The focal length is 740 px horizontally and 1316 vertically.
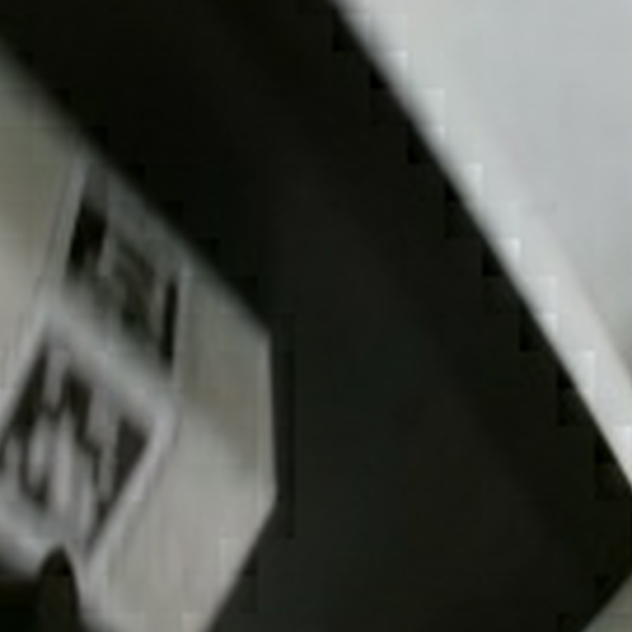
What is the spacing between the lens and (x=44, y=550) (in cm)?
12.8

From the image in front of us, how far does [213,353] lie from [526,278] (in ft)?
0.187

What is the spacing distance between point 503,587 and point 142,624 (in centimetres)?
9.1

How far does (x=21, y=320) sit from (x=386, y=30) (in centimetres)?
6.1

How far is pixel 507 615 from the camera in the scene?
0.612ft

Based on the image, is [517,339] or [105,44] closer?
[105,44]

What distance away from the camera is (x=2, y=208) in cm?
11.6

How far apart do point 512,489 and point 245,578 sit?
0.063m

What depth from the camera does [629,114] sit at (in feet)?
0.478

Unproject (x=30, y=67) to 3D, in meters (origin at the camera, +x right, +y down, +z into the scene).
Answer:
(-0.051, -0.025, 0.134)

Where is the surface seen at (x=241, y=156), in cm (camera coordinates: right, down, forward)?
(-1.4, -1.7, 14.3)

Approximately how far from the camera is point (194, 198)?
14.4 cm

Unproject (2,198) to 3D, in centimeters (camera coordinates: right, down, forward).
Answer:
(-4.9, -1.0, 11.7)

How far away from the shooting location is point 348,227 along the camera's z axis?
5.89 inches

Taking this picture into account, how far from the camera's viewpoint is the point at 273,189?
14.5 cm

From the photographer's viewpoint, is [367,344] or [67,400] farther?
[367,344]

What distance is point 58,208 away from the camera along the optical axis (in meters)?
0.126

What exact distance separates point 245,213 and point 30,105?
41 millimetres

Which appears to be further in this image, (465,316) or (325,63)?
(465,316)

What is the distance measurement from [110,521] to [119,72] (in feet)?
0.148

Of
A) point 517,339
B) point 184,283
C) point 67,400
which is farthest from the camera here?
point 517,339

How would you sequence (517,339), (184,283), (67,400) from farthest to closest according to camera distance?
(517,339)
(184,283)
(67,400)

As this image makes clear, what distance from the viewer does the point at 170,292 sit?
0.137m
